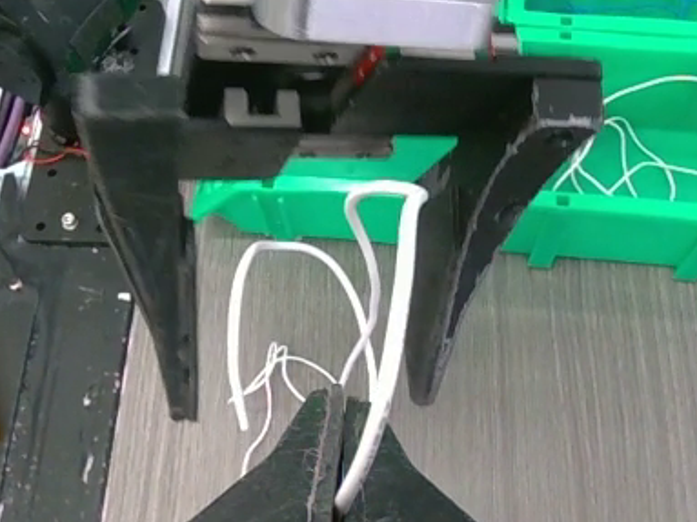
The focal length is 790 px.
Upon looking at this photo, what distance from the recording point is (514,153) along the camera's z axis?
207 millimetres

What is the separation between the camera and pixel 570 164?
513 millimetres

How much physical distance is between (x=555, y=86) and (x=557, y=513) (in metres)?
0.303

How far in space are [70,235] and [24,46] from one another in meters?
0.128

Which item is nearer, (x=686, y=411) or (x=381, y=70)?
(x=381, y=70)

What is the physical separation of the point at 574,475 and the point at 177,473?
228 millimetres

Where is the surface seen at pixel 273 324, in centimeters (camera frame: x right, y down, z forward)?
(-4.6, 4.0, 48.7)

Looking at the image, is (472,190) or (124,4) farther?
(124,4)

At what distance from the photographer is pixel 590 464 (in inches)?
17.29

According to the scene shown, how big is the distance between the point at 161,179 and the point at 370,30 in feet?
0.247

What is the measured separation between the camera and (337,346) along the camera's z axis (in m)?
0.479

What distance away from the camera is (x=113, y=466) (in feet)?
1.489

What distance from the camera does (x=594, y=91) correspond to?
20.0cm

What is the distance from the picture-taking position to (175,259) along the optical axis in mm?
213

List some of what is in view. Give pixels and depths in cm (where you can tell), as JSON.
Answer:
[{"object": "green bin", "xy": [674, 240], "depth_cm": 45.0}, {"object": "white cable", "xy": [393, 350]}]

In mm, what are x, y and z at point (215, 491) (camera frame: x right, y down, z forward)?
(-76, 133, 444)

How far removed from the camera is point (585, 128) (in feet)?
0.656

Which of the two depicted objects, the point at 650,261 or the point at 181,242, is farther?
the point at 650,261
